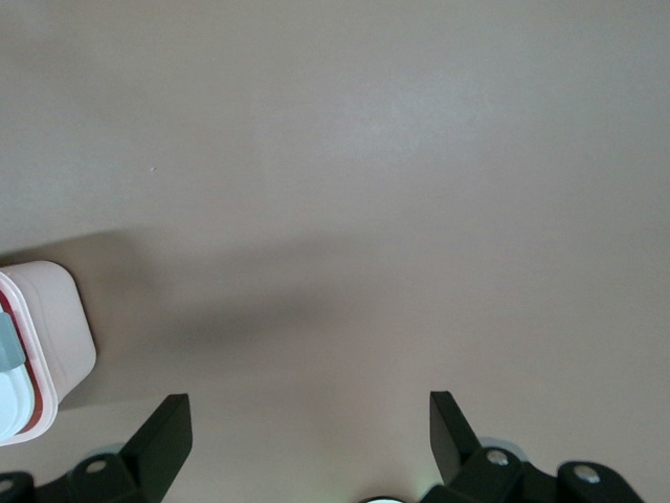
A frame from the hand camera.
the point at (374,43) z distance from camera (centimeters):
54
the point at (593,26) z distance from camera (centimeters):
53
the point at (16,264) z distance from camera (centimeters):
62
the point at (531,420) z distance from camera (centimeters):
65
the point at (385,141) z distance from camera (centimeters):
57
the point at (246,62) z distance from camera (centimeters):
55
distance camera to the point at (24,89) (centimeters):
57
